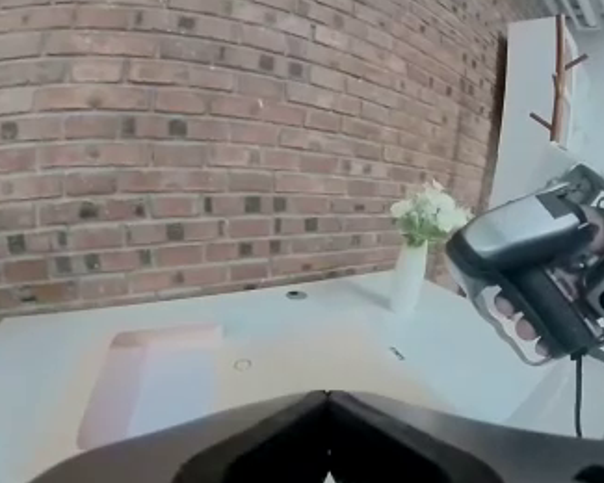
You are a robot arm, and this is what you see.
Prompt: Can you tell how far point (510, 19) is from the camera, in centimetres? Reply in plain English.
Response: From the lens, point (510, 19) is about 103.3 centimetres away.

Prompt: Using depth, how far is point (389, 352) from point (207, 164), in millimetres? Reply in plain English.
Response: The segment joining point (389, 352) and point (207, 164) has a length of 557 millimetres.

